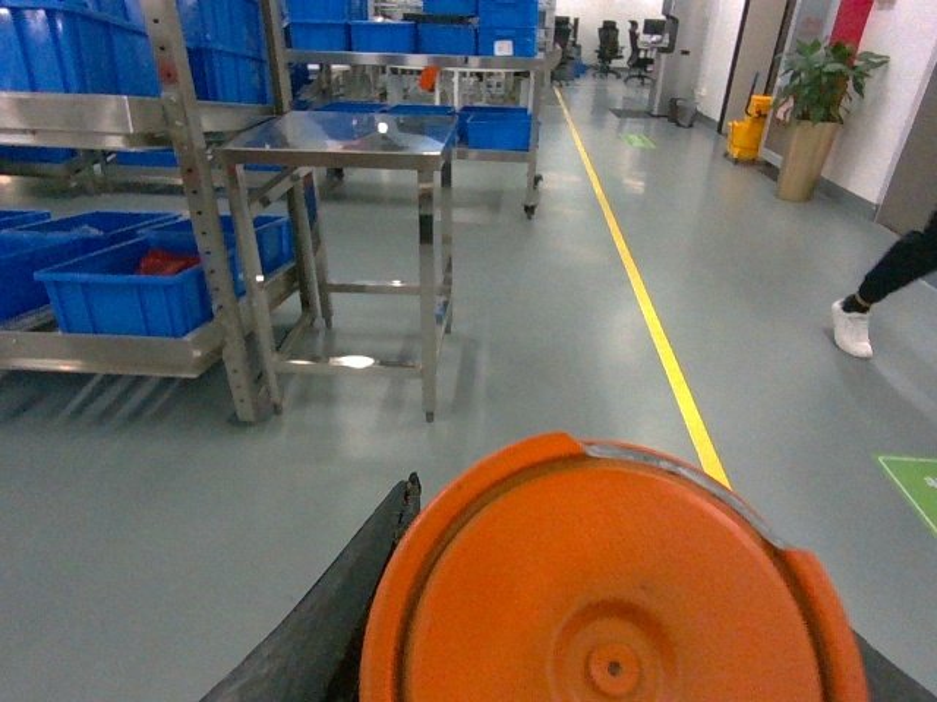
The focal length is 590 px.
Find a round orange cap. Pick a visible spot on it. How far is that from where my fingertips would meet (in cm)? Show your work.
Where the fingertips would meet: at (531, 497), depth: about 10.1 cm
Round orange cap: at (617, 571), depth: about 7.0 cm
Forward = object depth - fingertip depth = 7.0 - 10.1 = -3.1 cm
Right of the fingertips: about 0.7 cm
Down from the fingertips: about 0.2 cm
Total distance = sqrt(forward^2 + right^2 + down^2) = sqrt((-3.1)^2 + 0.7^2 + 0.2^2) = 3.2 cm
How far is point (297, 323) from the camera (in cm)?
220.0
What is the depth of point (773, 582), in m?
0.067
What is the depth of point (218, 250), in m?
1.469
